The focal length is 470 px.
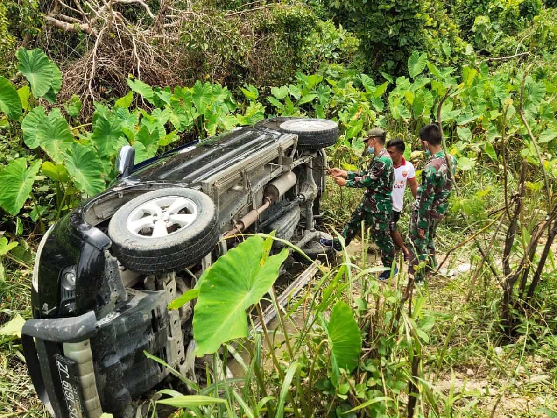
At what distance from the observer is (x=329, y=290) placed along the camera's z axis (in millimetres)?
2167

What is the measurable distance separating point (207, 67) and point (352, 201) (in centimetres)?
362

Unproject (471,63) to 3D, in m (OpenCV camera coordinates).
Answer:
(4.16, -3.13, 10.07)

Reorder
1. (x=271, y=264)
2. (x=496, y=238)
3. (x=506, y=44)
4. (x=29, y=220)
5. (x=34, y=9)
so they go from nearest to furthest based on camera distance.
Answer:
(x=271, y=264), (x=496, y=238), (x=29, y=220), (x=34, y=9), (x=506, y=44)

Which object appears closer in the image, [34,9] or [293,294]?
[293,294]

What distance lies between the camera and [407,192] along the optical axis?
21.8ft

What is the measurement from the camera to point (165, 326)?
2936mm

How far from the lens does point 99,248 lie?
2768mm

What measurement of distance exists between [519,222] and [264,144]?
7.45 feet

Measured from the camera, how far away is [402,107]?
7.68m

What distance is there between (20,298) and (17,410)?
1.29 meters

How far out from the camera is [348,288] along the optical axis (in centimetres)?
261

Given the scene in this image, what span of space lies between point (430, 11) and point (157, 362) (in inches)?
398

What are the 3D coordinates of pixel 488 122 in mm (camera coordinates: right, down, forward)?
(3374, -1391, 7537)

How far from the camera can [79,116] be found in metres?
6.96

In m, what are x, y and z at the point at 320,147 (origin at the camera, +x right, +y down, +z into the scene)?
(0.47, -0.67, 5.12)

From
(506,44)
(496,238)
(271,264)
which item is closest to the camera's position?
(271,264)

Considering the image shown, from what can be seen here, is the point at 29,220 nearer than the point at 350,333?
No

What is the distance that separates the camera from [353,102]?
27.1 feet

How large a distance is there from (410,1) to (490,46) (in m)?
4.37

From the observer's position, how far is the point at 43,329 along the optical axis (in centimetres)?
264

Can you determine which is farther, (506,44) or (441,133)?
(506,44)

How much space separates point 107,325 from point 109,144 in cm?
283
